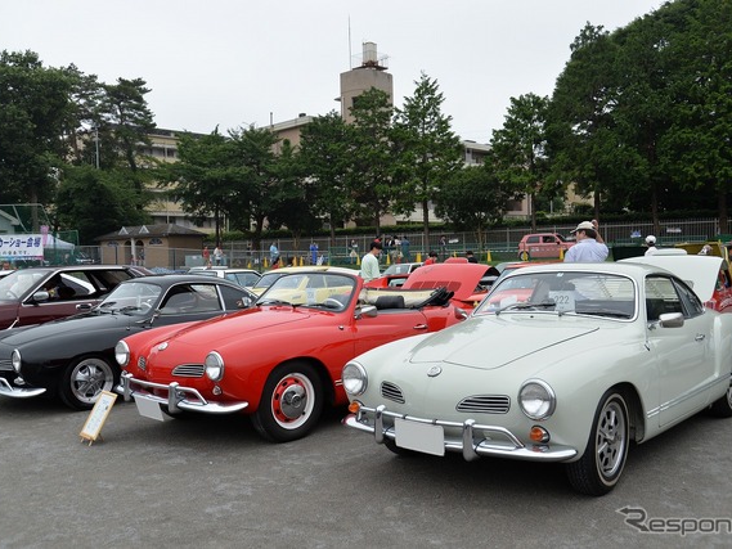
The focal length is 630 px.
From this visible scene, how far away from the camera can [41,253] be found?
67.3ft

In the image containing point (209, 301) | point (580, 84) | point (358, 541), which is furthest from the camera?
point (580, 84)

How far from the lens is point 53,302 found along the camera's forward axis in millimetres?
9355

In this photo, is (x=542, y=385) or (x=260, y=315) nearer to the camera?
(x=542, y=385)

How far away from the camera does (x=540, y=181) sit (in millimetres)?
39744

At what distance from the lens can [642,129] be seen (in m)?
35.9

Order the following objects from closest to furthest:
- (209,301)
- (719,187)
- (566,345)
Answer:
(566,345) → (209,301) → (719,187)

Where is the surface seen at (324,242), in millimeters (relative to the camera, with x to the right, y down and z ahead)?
(-3197, -2506, 49375)

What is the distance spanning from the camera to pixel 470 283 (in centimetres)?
1083

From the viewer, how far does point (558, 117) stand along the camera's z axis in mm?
39203

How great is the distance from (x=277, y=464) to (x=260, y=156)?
43103mm

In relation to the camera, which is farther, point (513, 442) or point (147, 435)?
point (147, 435)

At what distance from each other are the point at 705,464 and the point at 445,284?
6.39 m

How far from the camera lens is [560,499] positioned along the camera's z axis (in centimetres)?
409

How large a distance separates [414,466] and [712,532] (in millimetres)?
2035

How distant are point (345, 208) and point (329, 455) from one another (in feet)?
134

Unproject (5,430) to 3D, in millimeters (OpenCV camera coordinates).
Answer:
(-3730, 1612, 6605)

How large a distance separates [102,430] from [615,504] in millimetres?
4896

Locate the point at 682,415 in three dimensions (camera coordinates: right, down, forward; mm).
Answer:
(2472, 1105, 4931)

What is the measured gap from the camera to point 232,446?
568 centimetres

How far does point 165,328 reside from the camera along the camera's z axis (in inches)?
261

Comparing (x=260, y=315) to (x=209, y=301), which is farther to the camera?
(x=209, y=301)

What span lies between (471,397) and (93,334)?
16.0ft
